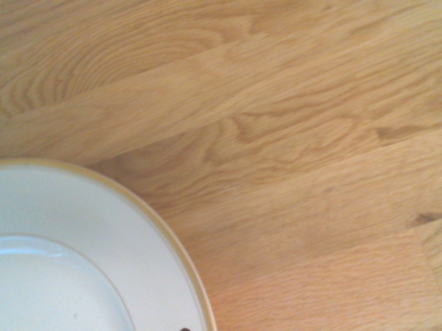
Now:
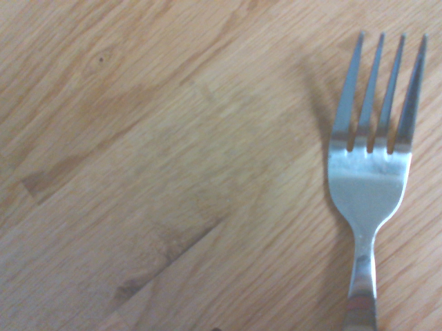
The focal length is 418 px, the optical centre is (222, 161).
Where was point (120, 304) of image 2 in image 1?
[418, 225]
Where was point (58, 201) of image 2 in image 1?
[396, 148]
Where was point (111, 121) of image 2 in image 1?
out of view
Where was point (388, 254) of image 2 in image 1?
out of view
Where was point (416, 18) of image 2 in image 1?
out of view
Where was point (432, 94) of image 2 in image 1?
out of view
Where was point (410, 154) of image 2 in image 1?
out of view
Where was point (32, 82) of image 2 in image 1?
[401, 73]
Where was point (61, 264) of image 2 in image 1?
[386, 187]
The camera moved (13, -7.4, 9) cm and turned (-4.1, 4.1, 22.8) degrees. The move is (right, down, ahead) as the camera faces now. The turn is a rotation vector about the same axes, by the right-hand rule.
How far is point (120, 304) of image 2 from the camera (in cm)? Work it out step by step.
Same point in image 1: (418, 225)
Lens distortion: small
Corrected for the turn = (418, 225) rotated by (4.1, -4.1, -22.8) degrees = (386, 122)
Parallax in x = 386 - 120 = 266 px
Pixels from centre = 386 - 222 = 164 px
Depth = (focal length * move right - pixels from centre * move ahead) / parallax = (418 * 13 - 164 * 9) / 266 = (5434 - 1476) / 266 = 3958 / 266 = 14.9 cm
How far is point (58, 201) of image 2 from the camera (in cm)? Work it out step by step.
Same point in image 1: (396, 148)
Lens distortion: small
Corrected for the turn = (396, 148) rotated by (4.1, -4.1, -22.8) degrees = (340, 60)
Parallax in x = 340 - 58 = 282 px
Pixels from centre = 340 - 222 = 118 px
Depth = (focal length * move right - pixels from centre * move ahead) / parallax = (418 * 13 - 118 * 9) / 282 = (5434 - 1062) / 282 = 4372 / 282 = 15.5 cm
